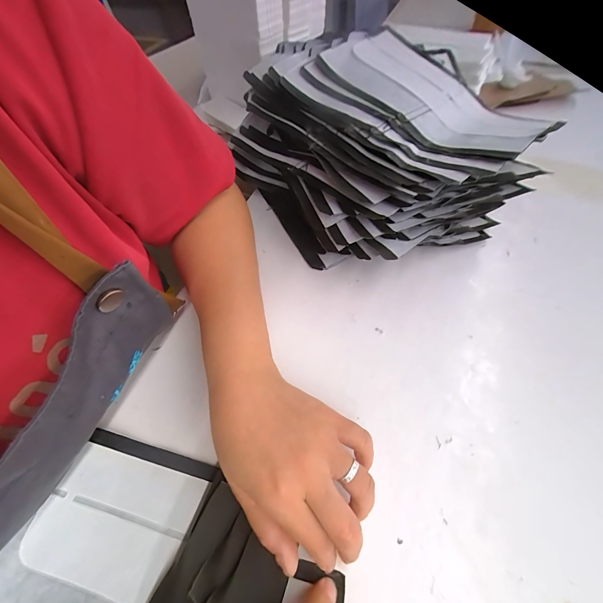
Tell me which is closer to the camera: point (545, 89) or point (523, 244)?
point (523, 244)

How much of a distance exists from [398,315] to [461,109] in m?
0.213

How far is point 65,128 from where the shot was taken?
0.440ft

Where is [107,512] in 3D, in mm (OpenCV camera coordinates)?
(-131, 143, 199)

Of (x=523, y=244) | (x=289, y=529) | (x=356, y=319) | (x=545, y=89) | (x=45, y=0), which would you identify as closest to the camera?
(x=45, y=0)

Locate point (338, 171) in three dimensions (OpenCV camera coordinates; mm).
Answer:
(34, -120, 271)

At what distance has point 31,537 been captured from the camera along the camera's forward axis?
18.8 centimetres

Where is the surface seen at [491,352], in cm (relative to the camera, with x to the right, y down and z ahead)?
(16.5, 4.4, 25.5)

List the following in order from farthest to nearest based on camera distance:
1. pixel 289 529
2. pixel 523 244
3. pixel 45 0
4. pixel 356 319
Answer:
pixel 523 244 → pixel 356 319 → pixel 289 529 → pixel 45 0

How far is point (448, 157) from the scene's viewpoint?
247 mm

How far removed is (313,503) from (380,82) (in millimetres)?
367

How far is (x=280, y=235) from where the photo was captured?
13.58 inches

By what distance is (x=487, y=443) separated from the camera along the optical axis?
0.716ft

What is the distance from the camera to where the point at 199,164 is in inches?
8.87

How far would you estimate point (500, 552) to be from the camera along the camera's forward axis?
18.5 cm

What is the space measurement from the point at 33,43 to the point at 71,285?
0.327 feet

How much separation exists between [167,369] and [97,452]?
0.247 feet

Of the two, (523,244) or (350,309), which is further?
(523,244)

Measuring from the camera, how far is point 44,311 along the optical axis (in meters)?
0.136

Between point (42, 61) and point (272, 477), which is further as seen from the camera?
point (272, 477)

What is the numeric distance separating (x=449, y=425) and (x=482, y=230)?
202 millimetres

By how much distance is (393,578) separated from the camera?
18.4 cm

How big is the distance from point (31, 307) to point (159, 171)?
0.373 ft
